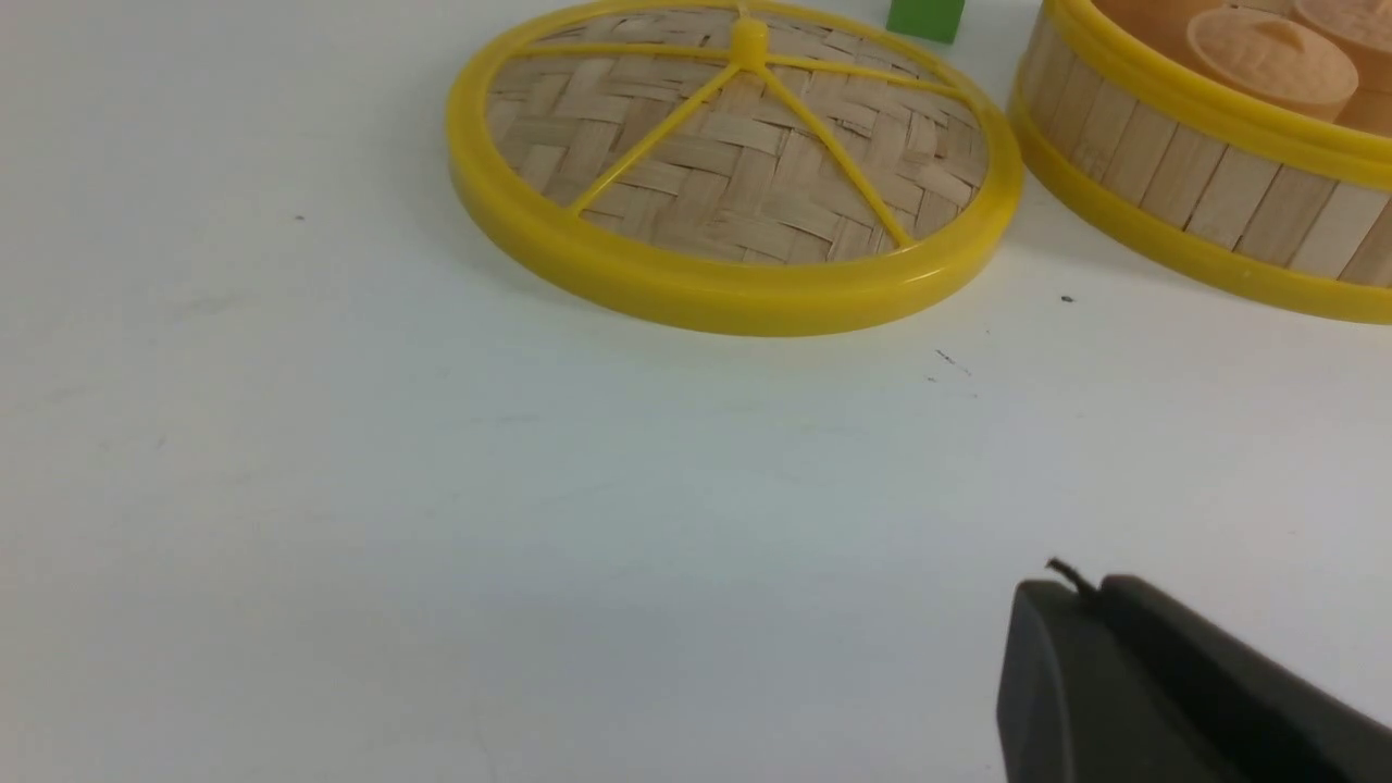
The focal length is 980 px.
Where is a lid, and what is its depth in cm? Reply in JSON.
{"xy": [742, 170], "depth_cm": 32.2}
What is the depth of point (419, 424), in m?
0.27
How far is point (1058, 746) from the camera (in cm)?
9.6
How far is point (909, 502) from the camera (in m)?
0.26
